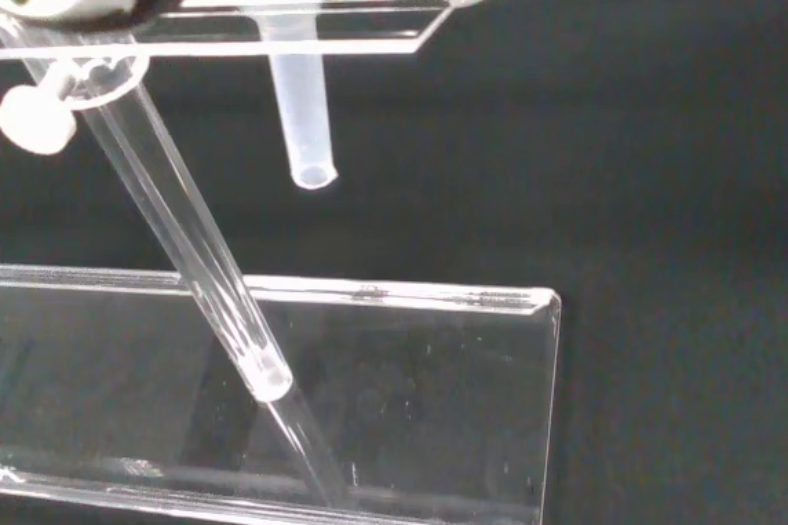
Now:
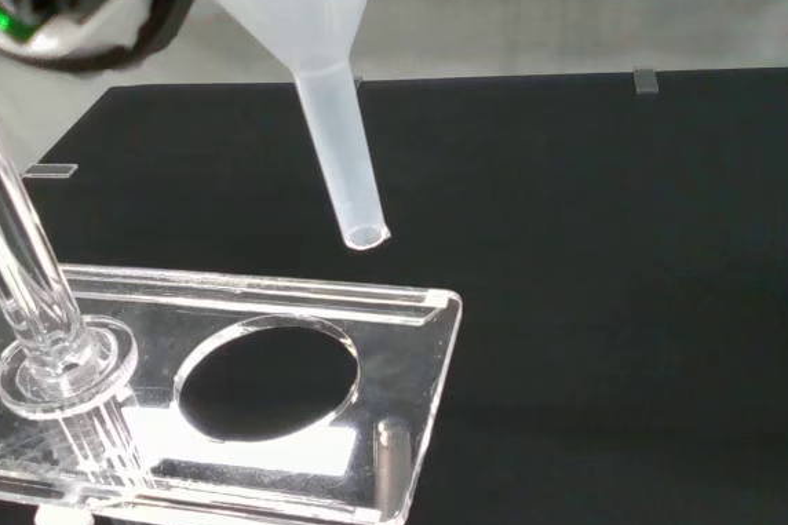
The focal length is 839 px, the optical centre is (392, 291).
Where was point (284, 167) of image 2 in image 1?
out of view
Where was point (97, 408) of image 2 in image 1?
out of view
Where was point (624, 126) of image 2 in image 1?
out of view
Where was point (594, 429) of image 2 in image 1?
[666, 97]
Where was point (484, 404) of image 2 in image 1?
[535, 86]
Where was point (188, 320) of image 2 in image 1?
out of view
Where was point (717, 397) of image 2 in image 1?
out of view
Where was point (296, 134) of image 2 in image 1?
out of view
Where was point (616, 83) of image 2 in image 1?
out of view
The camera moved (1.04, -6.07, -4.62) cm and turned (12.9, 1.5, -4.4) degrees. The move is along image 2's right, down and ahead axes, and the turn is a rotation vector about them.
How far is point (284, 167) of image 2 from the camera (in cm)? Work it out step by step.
In image 1: out of view, so can't triangulate
Estimated depth ~ 65.9 cm
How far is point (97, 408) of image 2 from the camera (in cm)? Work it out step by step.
In image 1: out of view, so can't triangulate
Estimated depth ~ 20.6 cm
